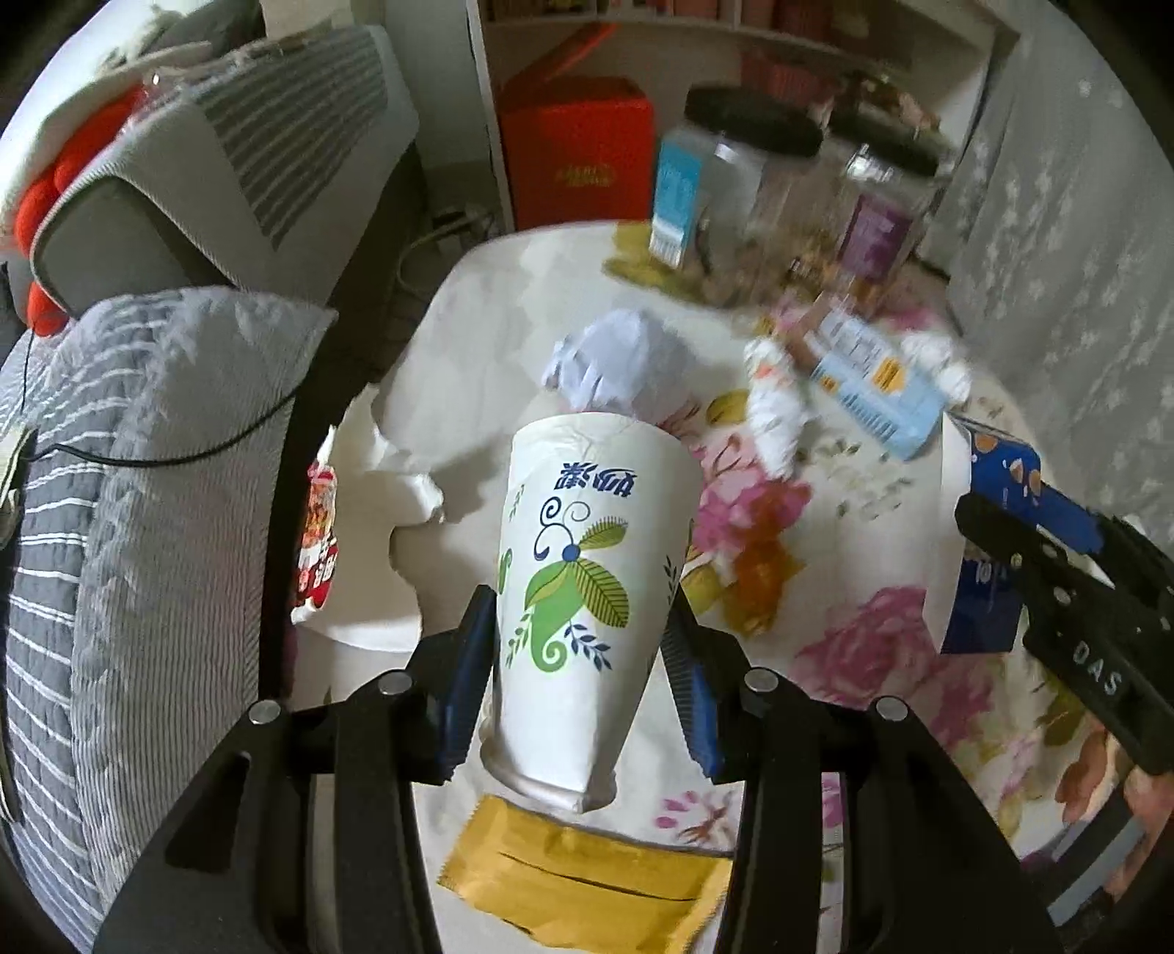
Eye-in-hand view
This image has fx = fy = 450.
Q: Estimate the distance between the camera and the purple label at <878, 227>. Roughly is fine. Say it as you would aloud.
A: twenty-four centimetres
Q: Set the gripper width for the white paper cup at <605, 492>: how wide is it? Roughly is fine. Say it as you would aloud.
A: four centimetres
